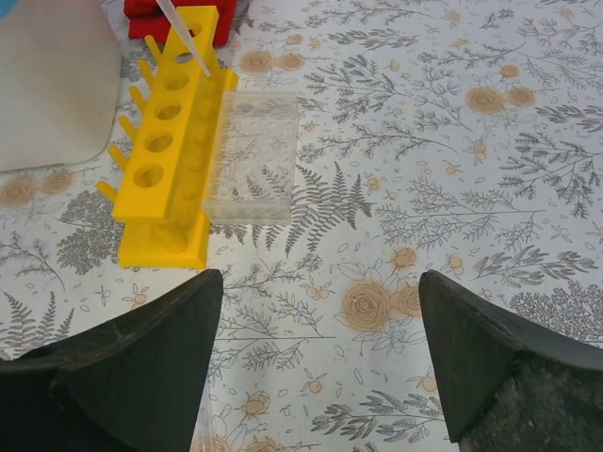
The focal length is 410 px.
range to pixel (126, 33): 20.6 in
extra depth of pixel (360, 203) over pixel (169, 413): 11.3 in
pixel (505, 217) depth (from camera): 14.5 in
